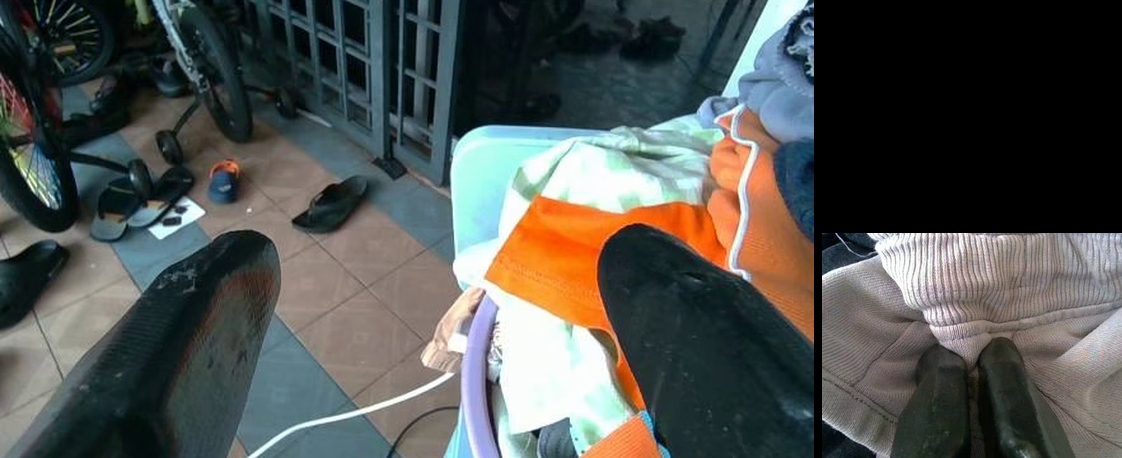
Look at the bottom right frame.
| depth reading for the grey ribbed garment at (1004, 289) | 9 centimetres |
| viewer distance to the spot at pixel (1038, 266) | 9 centimetres |
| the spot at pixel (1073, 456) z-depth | 6 centimetres |
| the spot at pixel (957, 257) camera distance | 7 centimetres |
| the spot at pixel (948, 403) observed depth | 6 centimetres |
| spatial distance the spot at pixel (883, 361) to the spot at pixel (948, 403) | 3 centimetres |
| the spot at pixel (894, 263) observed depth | 8 centimetres |
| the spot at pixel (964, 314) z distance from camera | 9 centimetres |
